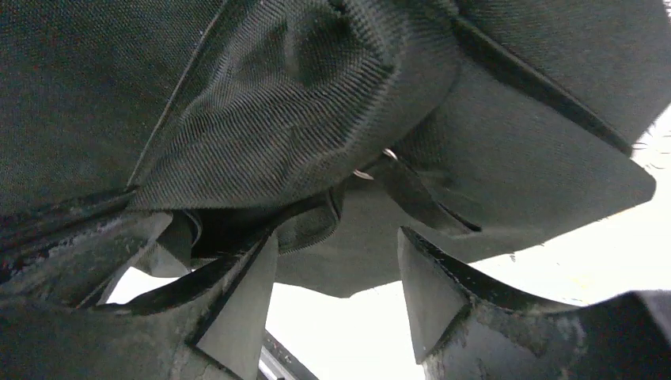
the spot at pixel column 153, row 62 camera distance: 11cm
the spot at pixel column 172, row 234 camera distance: 14cm
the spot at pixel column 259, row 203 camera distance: 10cm
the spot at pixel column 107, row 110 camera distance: 13cm
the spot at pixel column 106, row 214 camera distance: 11cm
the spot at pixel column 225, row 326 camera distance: 8cm
